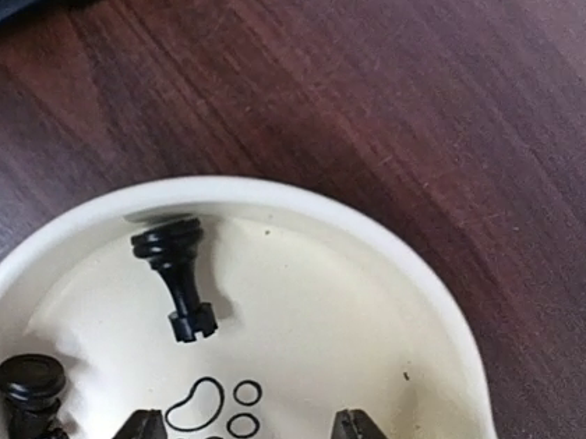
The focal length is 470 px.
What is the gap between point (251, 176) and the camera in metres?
0.13

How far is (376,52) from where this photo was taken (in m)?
0.14

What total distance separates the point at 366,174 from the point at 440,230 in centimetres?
2.8

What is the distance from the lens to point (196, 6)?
0.422 ft

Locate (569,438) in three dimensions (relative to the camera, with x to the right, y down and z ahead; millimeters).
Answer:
(104, 82, 144)

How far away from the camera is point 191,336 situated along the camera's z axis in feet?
0.35

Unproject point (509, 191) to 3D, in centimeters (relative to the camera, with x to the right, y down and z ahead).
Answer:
(7.0, -0.8, 14.2)

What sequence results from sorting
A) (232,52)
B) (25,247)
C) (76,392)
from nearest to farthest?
1. (25,247)
2. (76,392)
3. (232,52)

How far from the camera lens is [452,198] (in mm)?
138

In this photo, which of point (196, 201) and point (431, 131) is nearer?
point (196, 201)

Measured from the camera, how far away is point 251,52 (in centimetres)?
13.1

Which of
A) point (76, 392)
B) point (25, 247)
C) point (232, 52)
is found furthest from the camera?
point (232, 52)

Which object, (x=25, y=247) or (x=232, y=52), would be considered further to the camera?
(x=232, y=52)

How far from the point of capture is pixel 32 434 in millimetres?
101

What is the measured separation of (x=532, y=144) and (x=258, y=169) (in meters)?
0.09

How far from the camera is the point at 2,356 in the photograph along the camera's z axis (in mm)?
98

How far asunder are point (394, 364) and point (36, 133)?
0.12 m

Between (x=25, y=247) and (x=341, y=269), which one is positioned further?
(x=341, y=269)

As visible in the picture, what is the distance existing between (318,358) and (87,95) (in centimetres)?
9.7

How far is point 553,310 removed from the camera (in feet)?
0.47

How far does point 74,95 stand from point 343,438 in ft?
0.37

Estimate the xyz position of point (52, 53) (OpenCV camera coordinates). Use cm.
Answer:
(-7.1, -4.9, 12.2)

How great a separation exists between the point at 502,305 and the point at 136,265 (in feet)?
0.36
